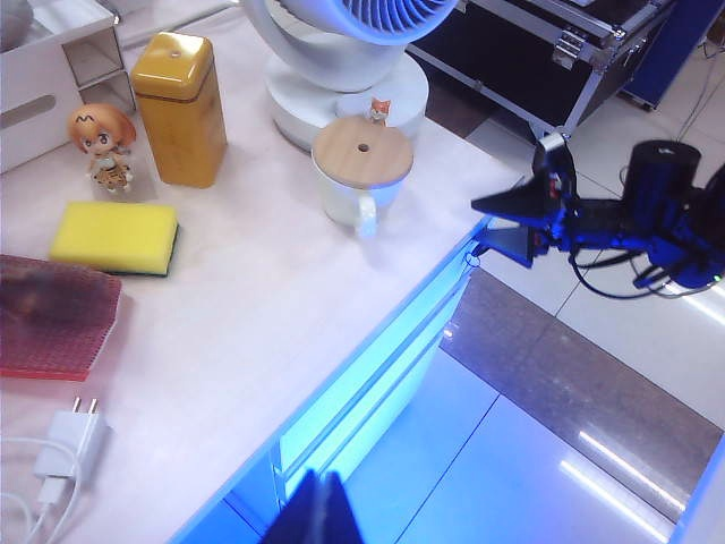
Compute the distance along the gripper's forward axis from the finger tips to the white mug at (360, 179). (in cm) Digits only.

42.0

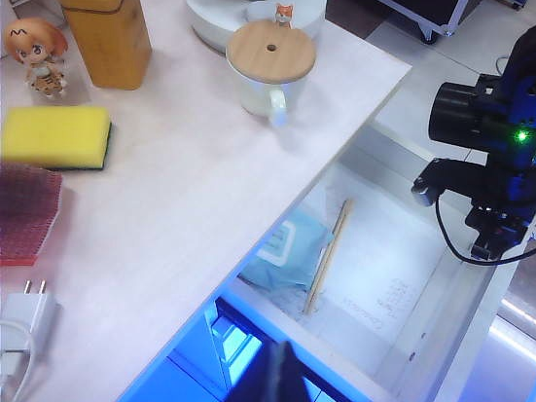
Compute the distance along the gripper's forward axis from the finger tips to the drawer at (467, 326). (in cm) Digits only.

27.8

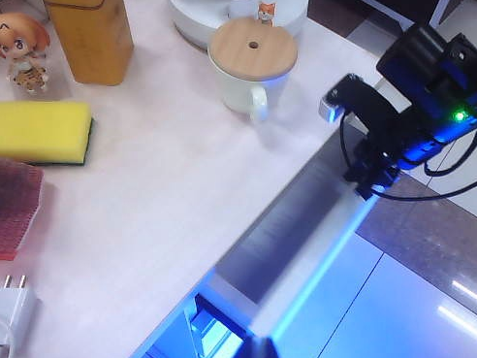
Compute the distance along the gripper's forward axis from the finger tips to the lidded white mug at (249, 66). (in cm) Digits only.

42.8

